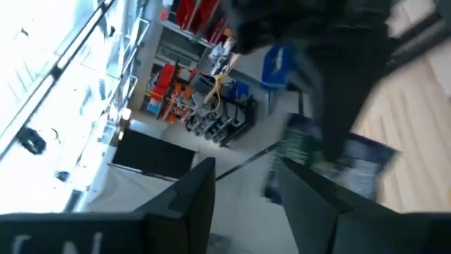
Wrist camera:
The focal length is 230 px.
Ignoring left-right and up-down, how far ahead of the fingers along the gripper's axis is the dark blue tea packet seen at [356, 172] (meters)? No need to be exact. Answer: 0.03 m
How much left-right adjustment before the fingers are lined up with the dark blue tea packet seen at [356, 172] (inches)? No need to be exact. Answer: Right: 3 in
